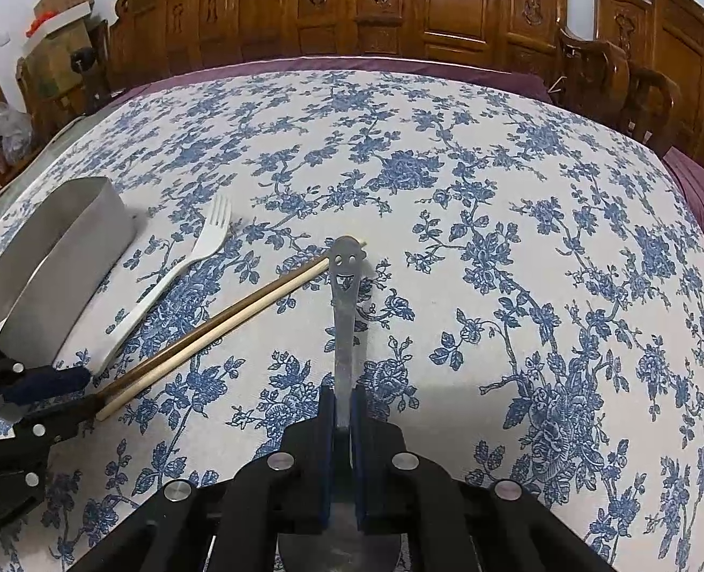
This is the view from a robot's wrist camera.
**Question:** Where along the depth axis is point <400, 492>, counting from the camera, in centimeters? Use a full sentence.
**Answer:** The estimated depth of point <400, 492> from the camera is 6.8cm.

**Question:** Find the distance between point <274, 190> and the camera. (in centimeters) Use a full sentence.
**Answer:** Point <274, 190> appears at a camera distance of 24.6cm.

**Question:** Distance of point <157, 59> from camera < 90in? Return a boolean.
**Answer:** true

